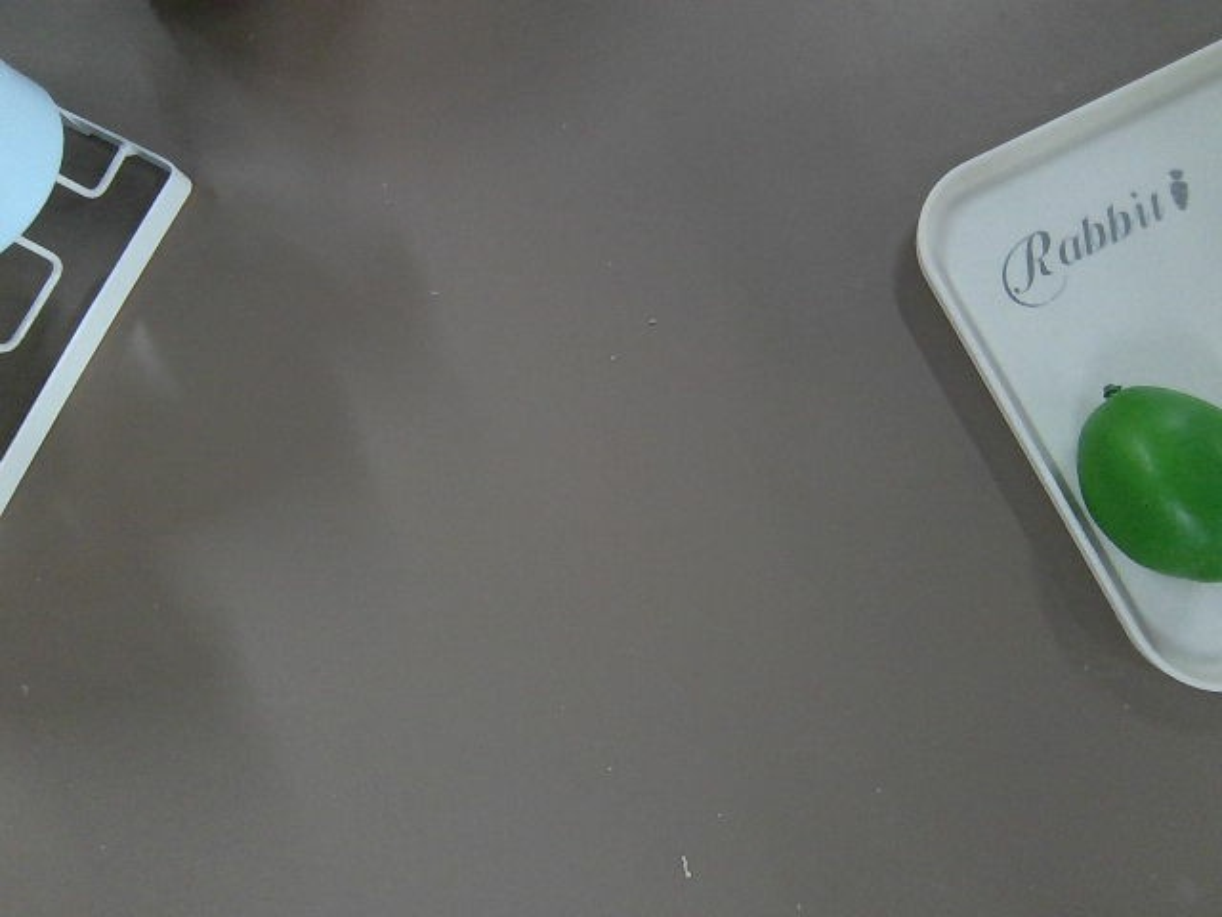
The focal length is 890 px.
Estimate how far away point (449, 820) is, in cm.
33.2
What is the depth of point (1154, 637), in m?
0.33
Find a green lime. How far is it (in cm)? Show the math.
Location: (1156, 480)
Edges: (1149, 386), (1149, 568)
Apparent span = 568 - 386 = 182 px
True span: about 6.3 cm
Depth = focal length * true span / apparent span = 890 * 6.3 / 182 = 30.8 cm
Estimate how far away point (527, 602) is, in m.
0.34
